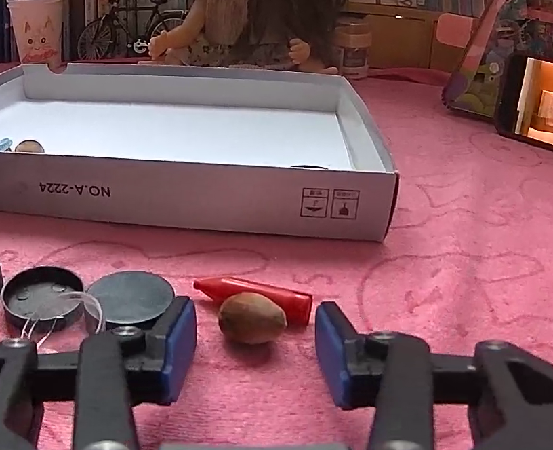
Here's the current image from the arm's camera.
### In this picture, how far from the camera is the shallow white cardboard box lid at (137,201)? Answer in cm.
22.9 centimetres.

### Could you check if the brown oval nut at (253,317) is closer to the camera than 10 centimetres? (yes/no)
no

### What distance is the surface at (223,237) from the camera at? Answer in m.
Its depth is about 0.234 metres.

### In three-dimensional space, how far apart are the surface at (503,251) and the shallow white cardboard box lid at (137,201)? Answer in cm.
18.1 centimetres

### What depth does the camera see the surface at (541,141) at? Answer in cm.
The depth is 39.7 centimetres.

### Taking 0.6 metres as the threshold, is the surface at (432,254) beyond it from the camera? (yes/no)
no

